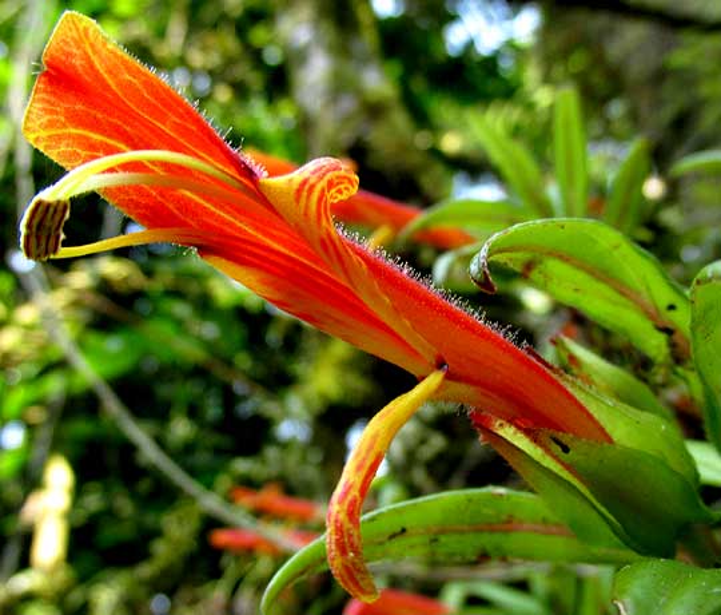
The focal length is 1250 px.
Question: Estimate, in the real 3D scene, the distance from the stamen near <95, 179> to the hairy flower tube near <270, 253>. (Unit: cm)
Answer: 1.9

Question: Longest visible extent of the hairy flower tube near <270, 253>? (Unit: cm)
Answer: 6.2

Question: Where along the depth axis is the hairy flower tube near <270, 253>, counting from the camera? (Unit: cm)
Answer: 11.7

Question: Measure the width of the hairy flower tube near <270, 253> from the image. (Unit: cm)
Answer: 1.4

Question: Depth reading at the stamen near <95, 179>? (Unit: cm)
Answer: 10.7

